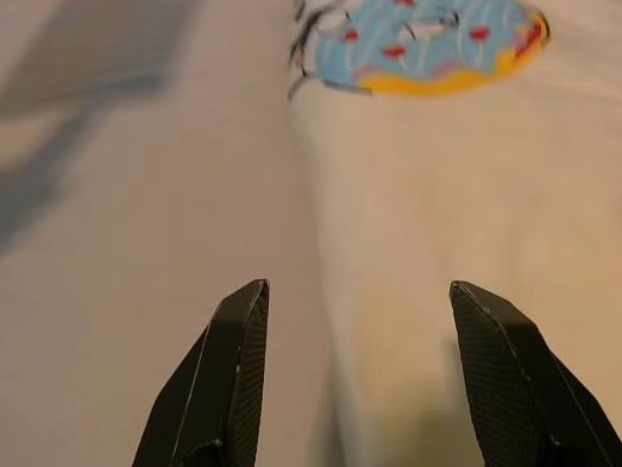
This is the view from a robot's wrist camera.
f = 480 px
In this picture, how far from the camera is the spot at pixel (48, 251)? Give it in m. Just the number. 0.276
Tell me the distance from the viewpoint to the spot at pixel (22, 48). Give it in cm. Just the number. 49.2
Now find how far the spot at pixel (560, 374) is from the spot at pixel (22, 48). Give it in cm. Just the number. 57.3
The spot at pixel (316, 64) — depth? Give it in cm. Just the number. 27.9
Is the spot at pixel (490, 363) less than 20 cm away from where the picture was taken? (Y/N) Y
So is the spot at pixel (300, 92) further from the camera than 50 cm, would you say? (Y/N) N
